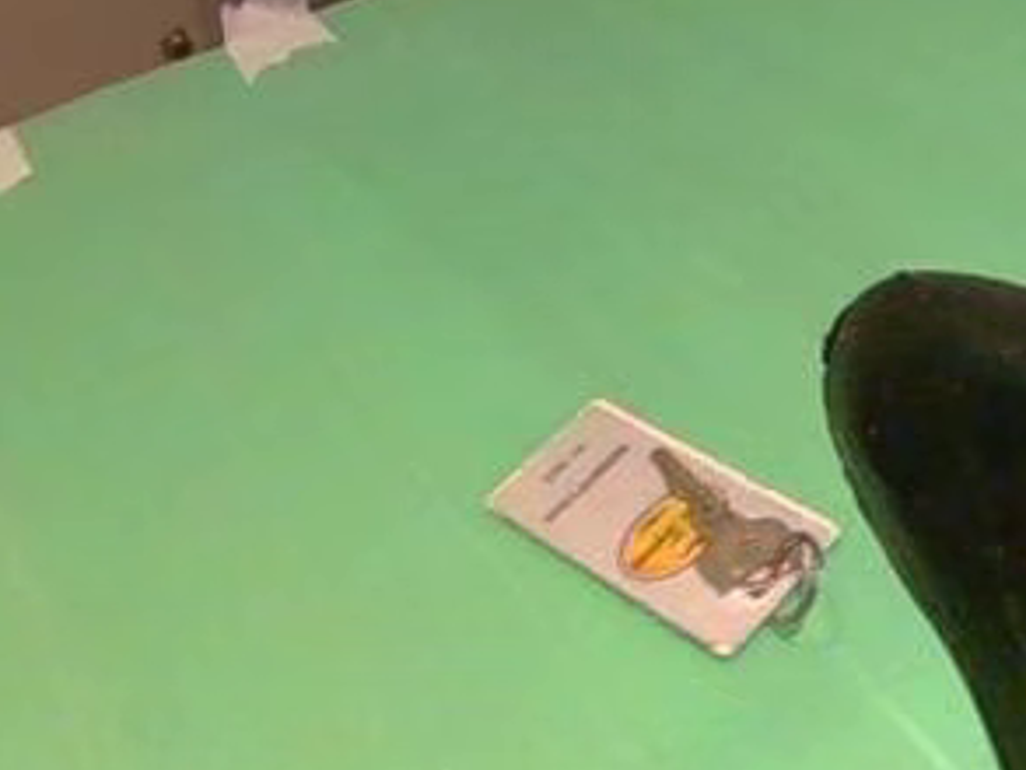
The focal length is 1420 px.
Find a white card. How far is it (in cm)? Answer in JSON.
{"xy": [684, 533], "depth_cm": 36.8}
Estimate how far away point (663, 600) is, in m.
0.355
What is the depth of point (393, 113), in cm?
56.0
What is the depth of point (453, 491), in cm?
39.8
